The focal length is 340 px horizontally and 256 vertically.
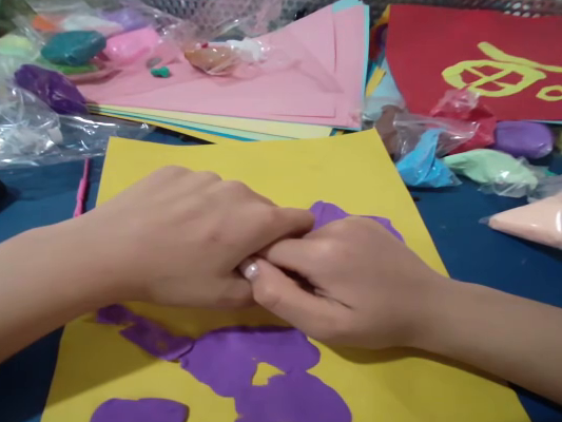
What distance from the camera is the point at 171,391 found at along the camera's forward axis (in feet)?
0.431

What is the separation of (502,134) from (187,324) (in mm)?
313

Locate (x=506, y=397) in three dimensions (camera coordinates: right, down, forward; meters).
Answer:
(0.104, 0.114, 0.148)

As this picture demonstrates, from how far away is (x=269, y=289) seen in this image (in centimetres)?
12.7

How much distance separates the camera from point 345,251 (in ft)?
0.443

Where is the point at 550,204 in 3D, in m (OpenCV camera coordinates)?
(0.166, -0.003, 0.231)

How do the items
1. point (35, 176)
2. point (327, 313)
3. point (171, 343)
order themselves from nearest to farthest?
point (327, 313)
point (171, 343)
point (35, 176)

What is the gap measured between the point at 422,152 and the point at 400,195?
0.171ft

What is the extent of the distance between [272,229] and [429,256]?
0.118 m

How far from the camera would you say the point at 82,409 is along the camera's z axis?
12.2 cm

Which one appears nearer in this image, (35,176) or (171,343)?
(171,343)

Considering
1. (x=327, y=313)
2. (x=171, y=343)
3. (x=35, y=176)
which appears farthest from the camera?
(x=35, y=176)

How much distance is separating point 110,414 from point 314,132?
0.960 ft

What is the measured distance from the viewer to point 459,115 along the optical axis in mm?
302

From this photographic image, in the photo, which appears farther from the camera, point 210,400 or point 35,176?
point 35,176

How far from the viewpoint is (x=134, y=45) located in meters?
0.397

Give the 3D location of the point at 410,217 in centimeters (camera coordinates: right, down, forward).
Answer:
(8.4, 0.8, 23.2)

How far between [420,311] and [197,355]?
0.104 meters

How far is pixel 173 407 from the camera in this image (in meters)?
0.126

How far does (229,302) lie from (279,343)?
4.8 centimetres

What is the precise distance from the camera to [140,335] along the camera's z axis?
5.97 inches

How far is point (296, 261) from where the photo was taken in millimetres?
137
